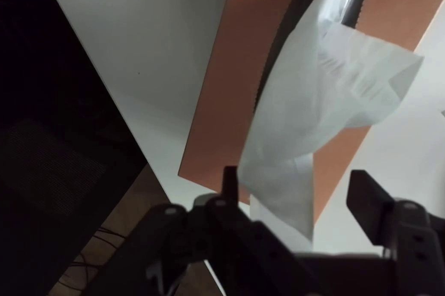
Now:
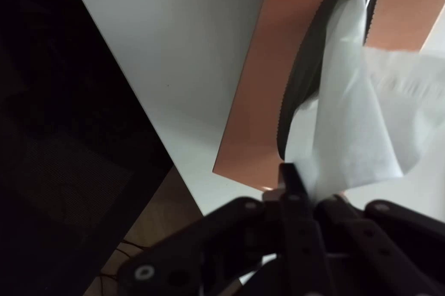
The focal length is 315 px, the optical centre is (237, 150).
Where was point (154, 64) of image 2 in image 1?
[121, 48]
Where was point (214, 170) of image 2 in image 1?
[179, 174]
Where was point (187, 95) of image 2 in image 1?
[159, 85]
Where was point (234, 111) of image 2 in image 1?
[200, 106]
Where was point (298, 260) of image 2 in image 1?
on the gripper
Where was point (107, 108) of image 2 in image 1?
[78, 96]
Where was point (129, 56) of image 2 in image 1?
[94, 39]
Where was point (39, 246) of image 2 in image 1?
out of view
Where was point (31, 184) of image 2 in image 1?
out of view
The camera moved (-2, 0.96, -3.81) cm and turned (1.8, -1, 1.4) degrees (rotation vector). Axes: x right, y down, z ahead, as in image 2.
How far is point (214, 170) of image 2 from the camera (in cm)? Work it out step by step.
Same point in image 1: (179, 174)
Lens distortion: small
With the camera's turn undone = (179, 174) rotated by (-1.8, 1, -1.4) degrees = (185, 185)
Disparity in x = 185 - 214 = -29 px
Pixels from centre = 185 - 237 = -52 px
Depth = (focal length × move right - pixels from centre × move ahead) / disparity = (315 × (-2) - (-52) × (-3.81)) / (-29) = (-630 - 198.12) / (-29) = -828.12 / (-29) = 28.6 cm
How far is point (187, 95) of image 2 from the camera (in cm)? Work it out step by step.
Same point in image 1: (159, 85)
Lens distortion: small
With the camera's turn undone = (159, 85) rotated by (-1.8, 1, -1.4) degrees = (164, 97)
Disparity in x = 164 - 187 = -23 px
Pixels from centre = 164 - 237 = -73 px
Depth = (focal length × move right - pixels from centre × move ahead) / disparity = (315 × (-2) - (-73) × (-3.81)) / (-23) = (-630 - 278.13) / (-23) = -908.13 / (-23) = 39.5 cm
